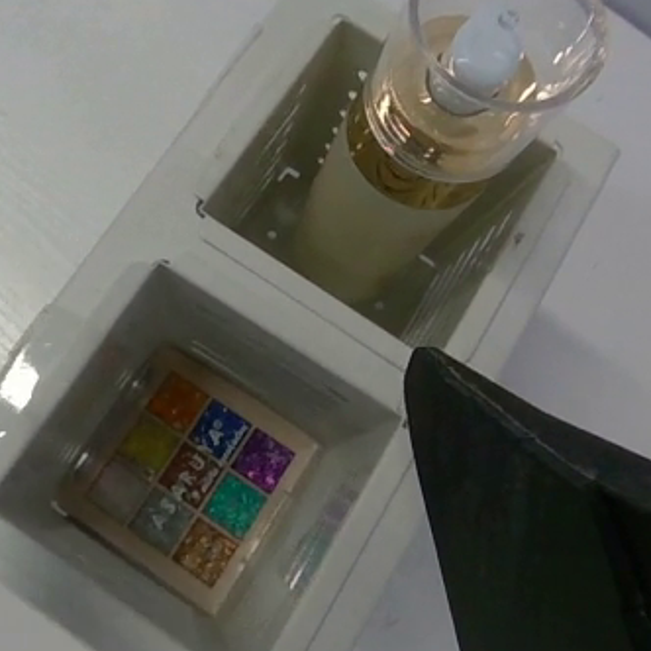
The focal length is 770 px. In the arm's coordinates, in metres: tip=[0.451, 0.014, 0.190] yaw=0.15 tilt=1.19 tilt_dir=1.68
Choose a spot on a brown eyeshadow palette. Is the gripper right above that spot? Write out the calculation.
Brown eyeshadow palette: pixel (202, 467)
Where the gripper would land: (164, 439)
Gap right in the image ≈ 0.015 m
Gap up in the image ≈ -0.010 m
Image right, in the arm's axes = (cos(yaw), sin(yaw)) = (cos(0.15), sin(0.15)) = (0.989, 0.149)
Image up, in the arm's axes = (-sin(yaw), cos(yaw)) = (-0.149, 0.989)
Move = gap right × image right + gap up × image up = 0.015 × (0.989, 0.149) + (-0.010) × (-0.149, 0.989) = (0.016, -0.008) m
Target = tip + move = (0.451, 0.014) + (0.016, -0.008) = (0.467, 0.006) m
Length of the move = √(0.016² + (-0.008)²) = 0.018 m
Lined up (within 0.02 m)? 0.018 < 0.02, so yes
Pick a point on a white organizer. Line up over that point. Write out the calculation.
White organizer: pixel (189, 271)
Where the gripper would land: (164, 439)
Gap right in the image ≈ 0.003 m
Gap up in the image ≈ 0.033 m
Image right, in the arm's axes = (cos(yaw), sin(yaw)) = (cos(0.15), sin(0.15)) = (0.989, 0.149)
Image up, in the arm's axes = (-sin(yaw), cos(yaw)) = (-0.149, 0.989)
Move = gap right × image right + gap up × image up = 0.003 × (0.989, 0.149) + 0.033 × (-0.149, 0.989) = (-0.002, 0.033) m
Target = tip + move = (0.451, 0.014) + (-0.002, 0.033) = (0.449, 0.047) m
Length of the move = √((-0.002)² + 0.033²) = 0.033 m
Lined up before the move (within 0.02 m)? 0.033 ≥ 0.02, so no
